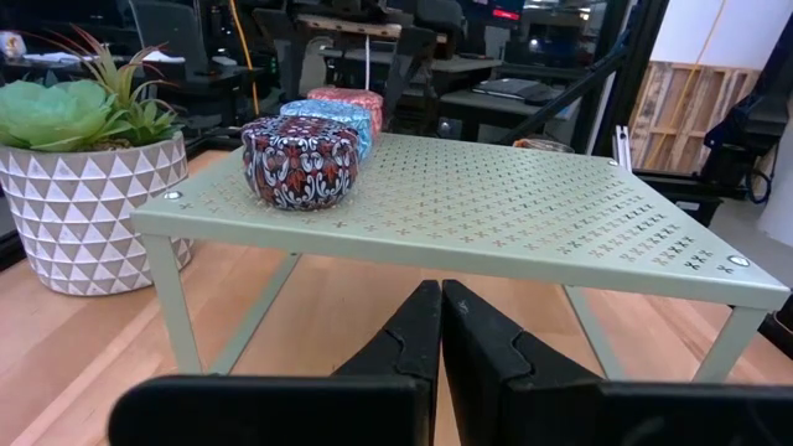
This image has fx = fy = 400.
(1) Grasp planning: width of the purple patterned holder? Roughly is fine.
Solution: 5 centimetres
